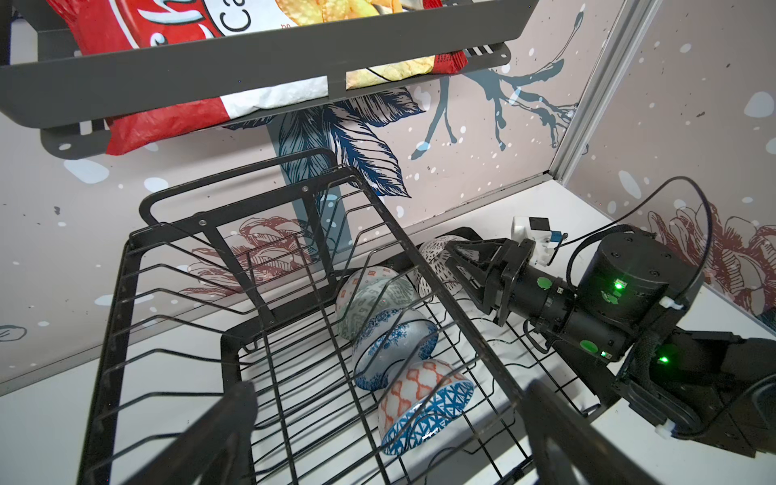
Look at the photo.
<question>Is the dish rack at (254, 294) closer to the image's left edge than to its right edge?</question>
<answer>yes</answer>
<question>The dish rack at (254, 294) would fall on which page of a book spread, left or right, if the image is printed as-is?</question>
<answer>left</answer>
